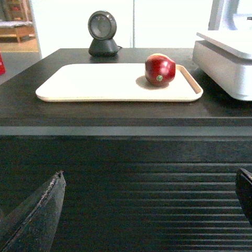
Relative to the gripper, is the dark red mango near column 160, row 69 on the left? no
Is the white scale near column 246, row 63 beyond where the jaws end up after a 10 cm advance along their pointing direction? yes
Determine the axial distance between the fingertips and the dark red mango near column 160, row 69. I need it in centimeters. 33.0 cm
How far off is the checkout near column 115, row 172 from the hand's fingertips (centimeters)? 27.1 cm
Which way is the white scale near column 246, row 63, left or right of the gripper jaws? right
